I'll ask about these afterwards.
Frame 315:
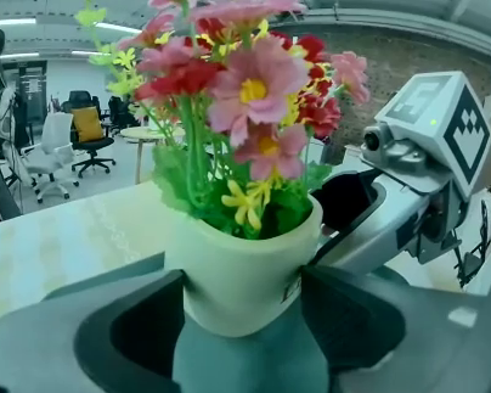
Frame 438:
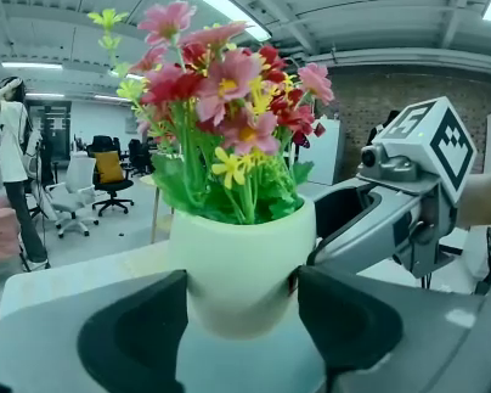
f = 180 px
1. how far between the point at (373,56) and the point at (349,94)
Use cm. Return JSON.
{"answer_cm": 69}
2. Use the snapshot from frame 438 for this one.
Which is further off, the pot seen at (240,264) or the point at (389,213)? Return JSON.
{"answer": "point at (389,213)"}
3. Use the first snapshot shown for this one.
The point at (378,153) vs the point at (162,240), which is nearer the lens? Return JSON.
{"answer": "point at (378,153)"}
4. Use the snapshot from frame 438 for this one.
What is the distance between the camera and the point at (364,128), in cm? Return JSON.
{"answer_cm": 238}
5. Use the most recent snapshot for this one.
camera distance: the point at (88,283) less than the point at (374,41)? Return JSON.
{"answer": true}
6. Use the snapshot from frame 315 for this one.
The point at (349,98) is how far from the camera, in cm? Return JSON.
{"answer_cm": 230}
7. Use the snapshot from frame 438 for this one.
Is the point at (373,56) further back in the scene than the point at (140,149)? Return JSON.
{"answer": false}
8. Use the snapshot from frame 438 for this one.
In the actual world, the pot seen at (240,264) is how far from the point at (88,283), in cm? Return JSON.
{"answer_cm": 41}
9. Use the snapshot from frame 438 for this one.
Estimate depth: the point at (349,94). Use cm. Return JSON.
{"answer_cm": 241}
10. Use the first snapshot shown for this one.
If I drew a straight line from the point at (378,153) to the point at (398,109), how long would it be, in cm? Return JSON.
{"answer_cm": 5}
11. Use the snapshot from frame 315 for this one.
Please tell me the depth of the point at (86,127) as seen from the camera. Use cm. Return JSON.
{"answer_cm": 196}
